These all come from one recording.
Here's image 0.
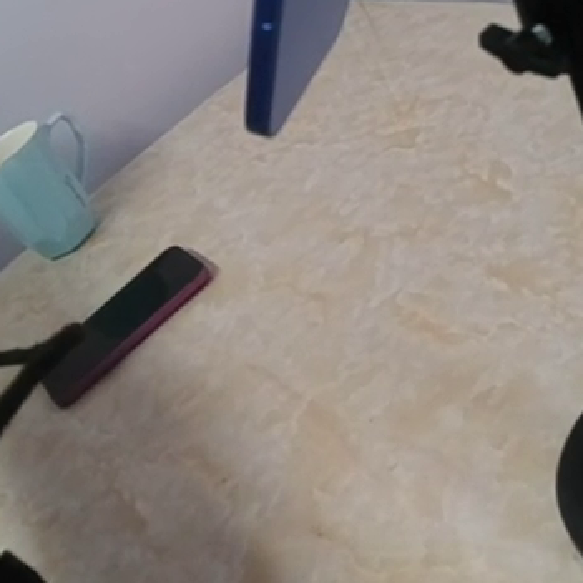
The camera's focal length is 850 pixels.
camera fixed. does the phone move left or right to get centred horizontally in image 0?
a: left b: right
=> b
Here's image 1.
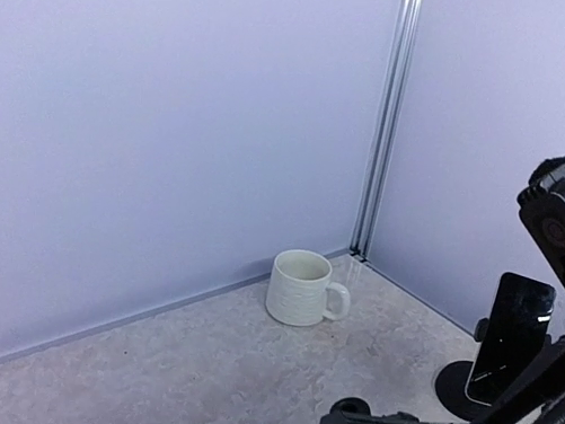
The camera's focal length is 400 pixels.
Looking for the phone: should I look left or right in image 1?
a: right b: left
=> a
